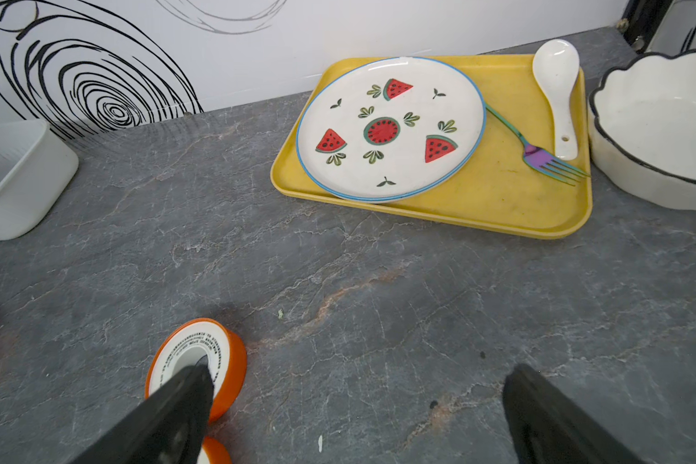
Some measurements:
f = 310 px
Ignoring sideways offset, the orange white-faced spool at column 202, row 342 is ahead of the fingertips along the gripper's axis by 11.3 centimeters.
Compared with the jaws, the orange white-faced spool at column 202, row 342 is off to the left.
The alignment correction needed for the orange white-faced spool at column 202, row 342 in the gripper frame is 12.6 centimeters left and 11.6 centimeters down.
